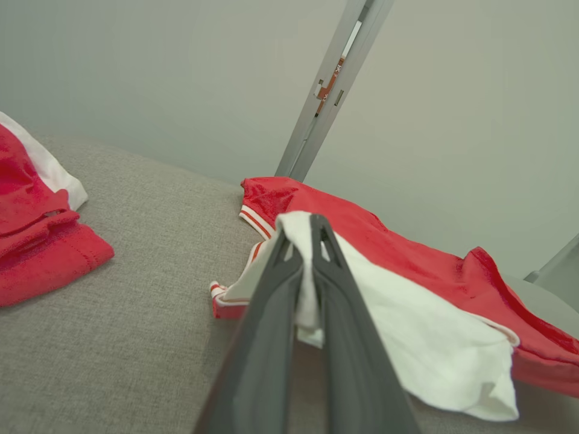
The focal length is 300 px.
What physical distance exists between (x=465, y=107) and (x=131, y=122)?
734mm

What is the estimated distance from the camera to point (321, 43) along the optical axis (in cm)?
55.5

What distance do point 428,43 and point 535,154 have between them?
441mm

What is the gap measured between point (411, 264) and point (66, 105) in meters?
0.697

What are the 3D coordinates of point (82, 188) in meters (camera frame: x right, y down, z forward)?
(-0.176, -0.024, 0.251)

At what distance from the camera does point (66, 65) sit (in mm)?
537

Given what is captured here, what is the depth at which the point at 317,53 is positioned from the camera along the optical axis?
0.566 m

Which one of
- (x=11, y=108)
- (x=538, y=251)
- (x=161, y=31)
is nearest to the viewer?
(x=161, y=31)

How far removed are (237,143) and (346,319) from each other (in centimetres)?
63.2

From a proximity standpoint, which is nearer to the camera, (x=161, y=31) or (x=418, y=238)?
(x=161, y=31)

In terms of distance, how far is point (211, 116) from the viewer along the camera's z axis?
24.34 inches

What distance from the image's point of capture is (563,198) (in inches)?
32.30

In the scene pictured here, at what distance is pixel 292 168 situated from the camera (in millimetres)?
706

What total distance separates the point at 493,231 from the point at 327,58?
71.7cm

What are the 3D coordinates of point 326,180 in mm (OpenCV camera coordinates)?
(92, -92, 730)

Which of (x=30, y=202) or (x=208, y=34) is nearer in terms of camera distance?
(x=30, y=202)

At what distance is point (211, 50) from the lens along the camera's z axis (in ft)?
1.797

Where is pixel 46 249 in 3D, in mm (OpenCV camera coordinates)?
(-155, 21, 187)

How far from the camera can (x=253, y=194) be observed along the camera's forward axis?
344mm

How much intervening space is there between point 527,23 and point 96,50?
2.792ft

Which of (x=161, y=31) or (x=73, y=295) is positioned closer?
(x=73, y=295)

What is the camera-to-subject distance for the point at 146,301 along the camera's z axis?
20.6 centimetres

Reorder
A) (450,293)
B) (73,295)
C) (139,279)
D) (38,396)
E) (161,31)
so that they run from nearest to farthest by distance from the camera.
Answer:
(38,396) → (73,295) → (139,279) → (450,293) → (161,31)
